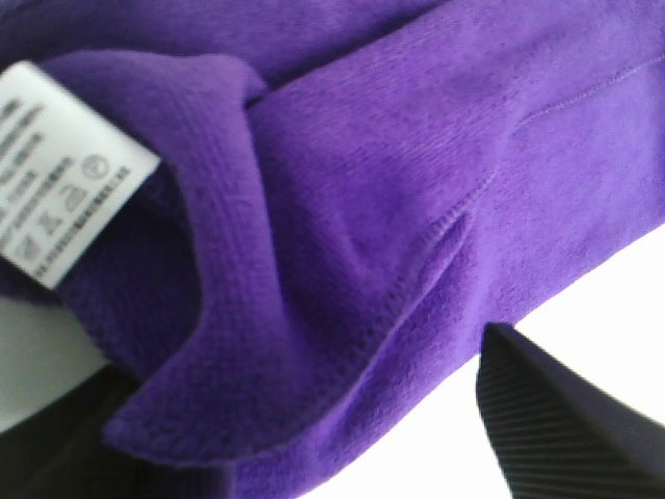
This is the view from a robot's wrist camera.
the towel at x=395, y=187 camera distance:
12.4 cm.
nearer item, point x=532, y=391 vs point x=486, y=374:
Point x=532, y=391.
far object point x=426, y=195 vs point x=162, y=344:
Point x=426, y=195.
camera range to point x=303, y=46:
12.5 cm.
lens-to-point x=619, y=294 distance:
23.9 cm.
